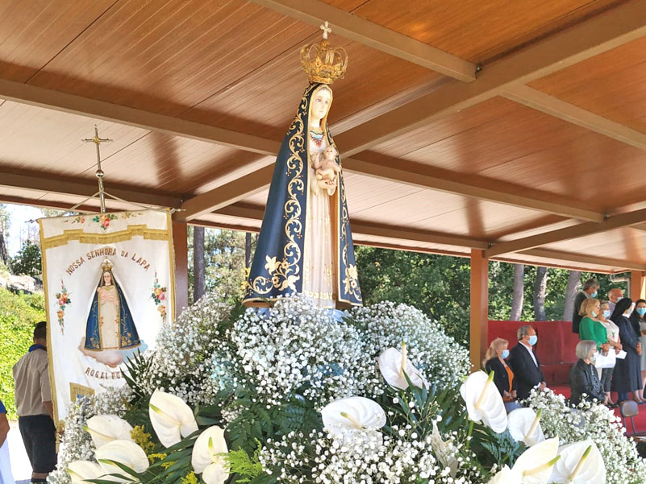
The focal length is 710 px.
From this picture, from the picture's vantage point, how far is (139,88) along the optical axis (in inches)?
219

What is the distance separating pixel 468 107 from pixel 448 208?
3.81m

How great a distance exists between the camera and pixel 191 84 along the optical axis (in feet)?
18.2

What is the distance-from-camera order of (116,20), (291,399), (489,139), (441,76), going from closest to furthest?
(291,399)
(116,20)
(441,76)
(489,139)

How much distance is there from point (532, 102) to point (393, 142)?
5.75 feet

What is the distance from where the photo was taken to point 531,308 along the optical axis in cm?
2336

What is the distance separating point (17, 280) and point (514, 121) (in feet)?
50.1

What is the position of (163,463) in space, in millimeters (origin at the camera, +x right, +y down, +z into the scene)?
(-369, 513, 1643)

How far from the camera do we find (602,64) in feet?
17.6

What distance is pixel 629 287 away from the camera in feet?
51.0

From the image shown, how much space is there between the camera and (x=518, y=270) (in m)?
20.4

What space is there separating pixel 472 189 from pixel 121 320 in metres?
4.83

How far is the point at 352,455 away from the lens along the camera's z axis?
1425 millimetres

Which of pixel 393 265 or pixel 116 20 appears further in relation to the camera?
pixel 393 265

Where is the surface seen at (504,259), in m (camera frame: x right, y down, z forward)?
(3.32, 0.33, 13.04)

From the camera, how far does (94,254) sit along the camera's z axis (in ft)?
17.1

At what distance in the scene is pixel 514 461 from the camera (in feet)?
5.34

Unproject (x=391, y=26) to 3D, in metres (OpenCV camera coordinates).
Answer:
(0.46, -1.43, 4.72)

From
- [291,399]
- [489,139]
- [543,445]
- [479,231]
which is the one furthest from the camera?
[479,231]

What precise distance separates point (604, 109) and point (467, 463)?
18.1ft

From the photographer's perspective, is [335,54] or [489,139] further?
[489,139]

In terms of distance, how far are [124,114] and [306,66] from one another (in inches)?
141

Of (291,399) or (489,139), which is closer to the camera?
(291,399)
